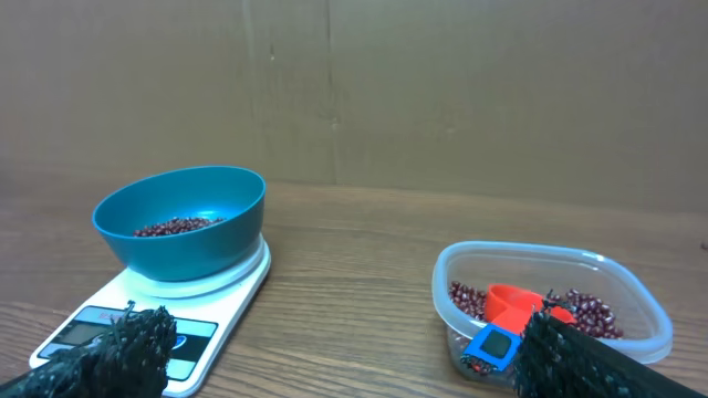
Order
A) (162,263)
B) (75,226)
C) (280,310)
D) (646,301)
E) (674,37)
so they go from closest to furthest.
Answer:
(646,301) < (162,263) < (280,310) < (674,37) < (75,226)

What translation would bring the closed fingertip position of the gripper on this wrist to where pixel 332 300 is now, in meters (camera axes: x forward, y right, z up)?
(0.284, -0.019, -0.074)

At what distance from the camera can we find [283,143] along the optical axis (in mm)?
645

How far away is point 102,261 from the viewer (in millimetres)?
451

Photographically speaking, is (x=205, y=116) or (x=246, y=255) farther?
(x=205, y=116)

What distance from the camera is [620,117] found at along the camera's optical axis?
19.96 inches

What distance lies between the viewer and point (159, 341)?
8.6cm

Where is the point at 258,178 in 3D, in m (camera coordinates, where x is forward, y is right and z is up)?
(0.415, -0.107, 0.022)

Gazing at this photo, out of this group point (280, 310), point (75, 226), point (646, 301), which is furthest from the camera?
point (75, 226)

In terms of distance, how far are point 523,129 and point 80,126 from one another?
84.6 centimetres

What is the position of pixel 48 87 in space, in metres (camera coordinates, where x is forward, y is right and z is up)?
(0.713, -0.607, 0.220)

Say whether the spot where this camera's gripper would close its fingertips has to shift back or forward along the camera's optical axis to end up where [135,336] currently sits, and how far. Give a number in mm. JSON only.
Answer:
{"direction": "back", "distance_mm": 18}

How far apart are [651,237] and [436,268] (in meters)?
0.374

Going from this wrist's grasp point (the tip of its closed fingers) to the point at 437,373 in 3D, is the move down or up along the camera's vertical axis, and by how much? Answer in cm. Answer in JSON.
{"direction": "down", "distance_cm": 11.1}

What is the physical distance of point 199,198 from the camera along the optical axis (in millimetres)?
453

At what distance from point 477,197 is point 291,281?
1.161 ft

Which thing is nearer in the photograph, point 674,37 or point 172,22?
point 674,37

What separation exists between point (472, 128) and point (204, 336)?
0.464 m

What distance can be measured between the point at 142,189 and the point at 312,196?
0.879 feet

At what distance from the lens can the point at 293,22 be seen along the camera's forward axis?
0.554 meters

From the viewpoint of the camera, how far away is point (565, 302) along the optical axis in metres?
0.320

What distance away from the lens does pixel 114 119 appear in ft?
2.327

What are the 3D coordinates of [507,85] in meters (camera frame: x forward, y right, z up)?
(0.523, 0.228, 0.163)

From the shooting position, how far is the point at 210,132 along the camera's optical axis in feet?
2.201

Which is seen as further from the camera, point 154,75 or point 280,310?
point 154,75

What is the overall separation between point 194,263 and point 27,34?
2.248 ft

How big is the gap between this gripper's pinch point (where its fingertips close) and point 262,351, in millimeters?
260
